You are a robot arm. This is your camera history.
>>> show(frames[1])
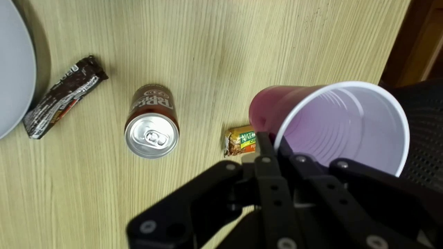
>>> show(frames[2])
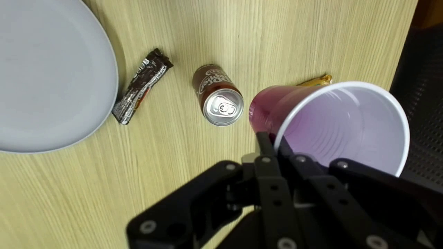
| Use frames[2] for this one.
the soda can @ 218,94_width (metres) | 0.052 |
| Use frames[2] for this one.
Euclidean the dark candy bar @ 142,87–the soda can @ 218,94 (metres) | 0.136 |
